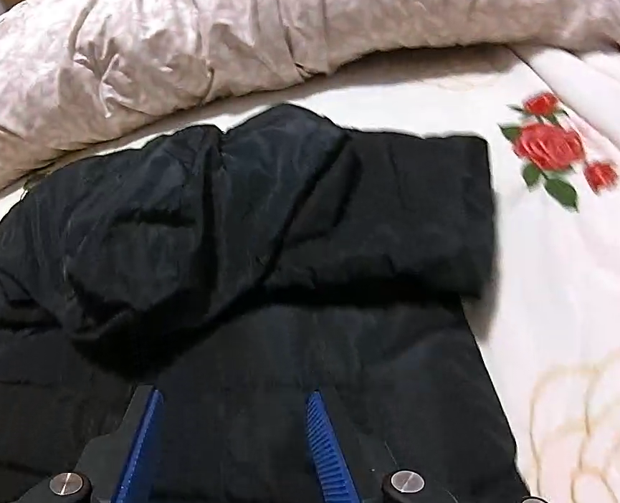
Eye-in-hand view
Looking at this photo, what's the depth of the spot at pixel x=44, y=315 in centimetres? Return JSON.
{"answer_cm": 33.7}

Can you tell me which is farther away, the spot at pixel x=381, y=154 or the spot at pixel x=163, y=391? Return JSON.
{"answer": "spot at pixel x=381, y=154"}

How far away does the spot at pixel x=235, y=250 sit from the point where this was shot in centimetres? Return JSON.
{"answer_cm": 31.9}

